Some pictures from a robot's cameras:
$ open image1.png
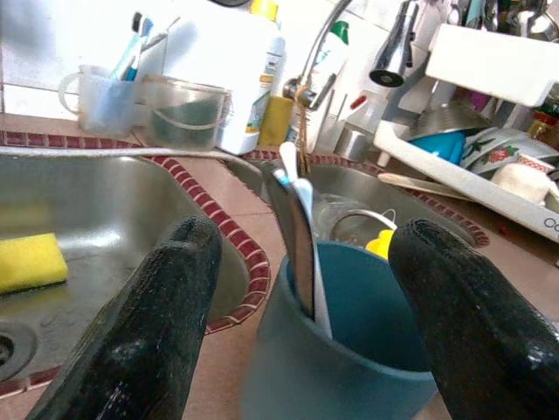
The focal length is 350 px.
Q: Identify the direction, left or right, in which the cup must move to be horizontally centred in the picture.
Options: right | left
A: right
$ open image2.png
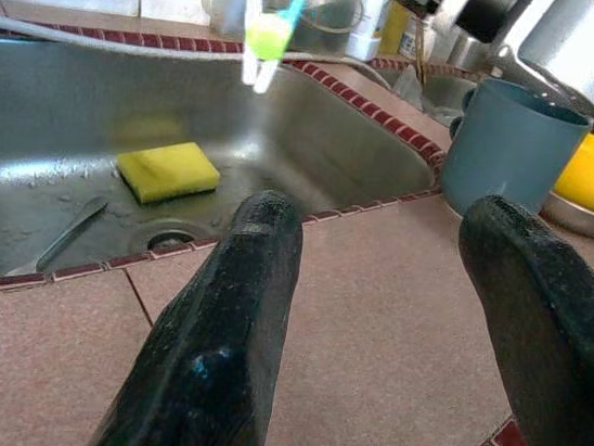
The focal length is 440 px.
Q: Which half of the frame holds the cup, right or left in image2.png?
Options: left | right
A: right
